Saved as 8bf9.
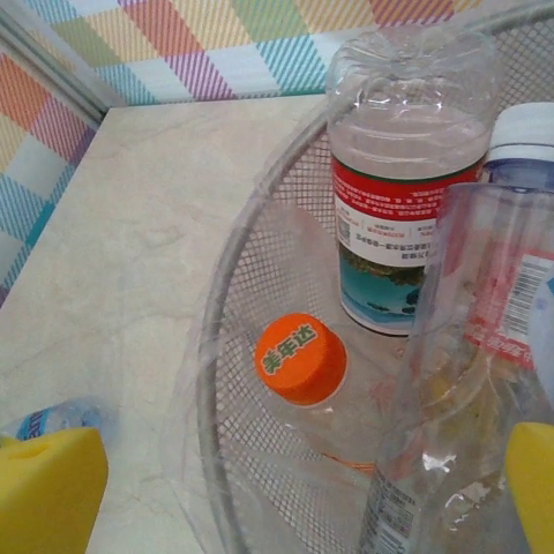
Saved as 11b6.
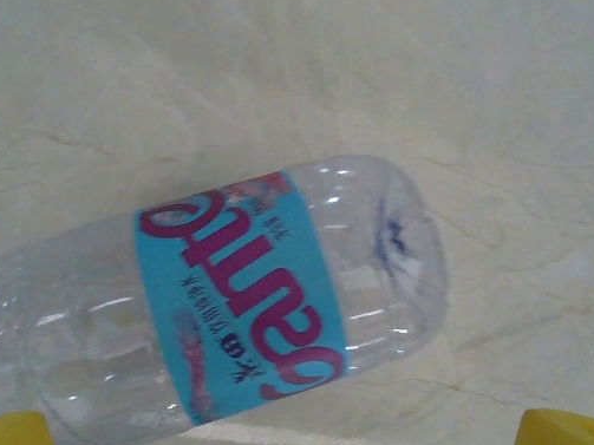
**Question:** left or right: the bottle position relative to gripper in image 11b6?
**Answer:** left

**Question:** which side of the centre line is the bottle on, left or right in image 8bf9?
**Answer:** right

